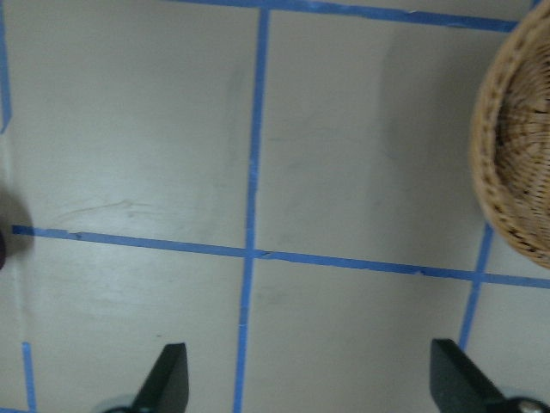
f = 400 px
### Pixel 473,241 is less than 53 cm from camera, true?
Yep

